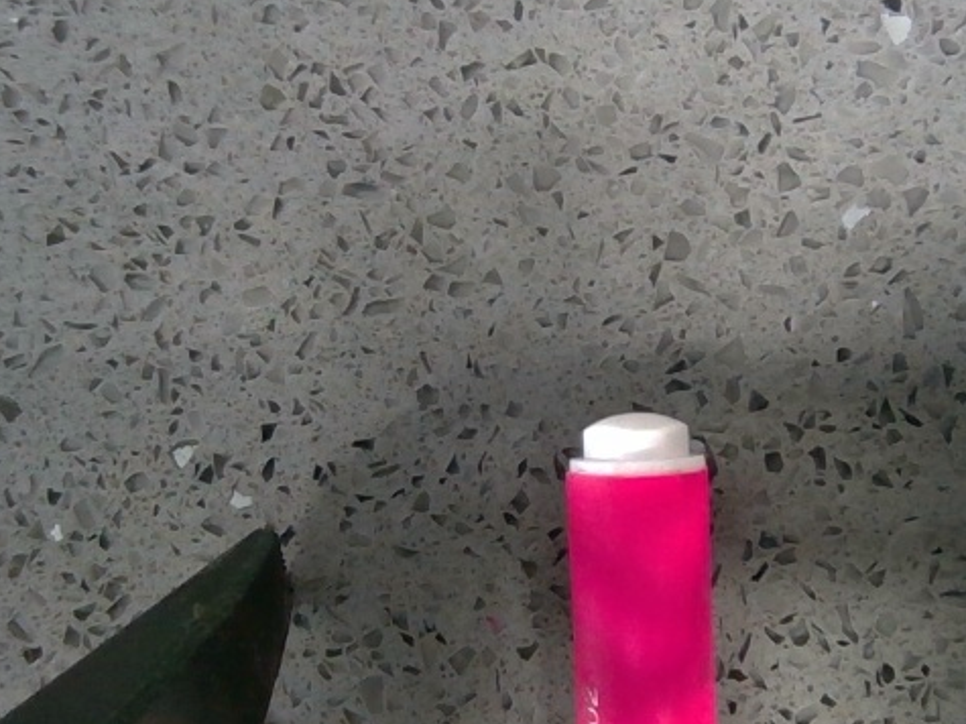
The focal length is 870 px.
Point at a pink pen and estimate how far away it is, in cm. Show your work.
Pixel: (637, 472)
Edge pixels: (574, 629), (710, 625)
Apparent size = √((710 − 574)² + (629 − 625)²) = 136 px
Actual size ≈ 1.4 cm
Distance from the camera = focal length × actual size / apparent size = 870 × 1.4 / 136 = 9.0 cm
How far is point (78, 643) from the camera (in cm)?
10.4
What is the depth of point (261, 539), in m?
0.095
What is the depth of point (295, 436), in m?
0.104
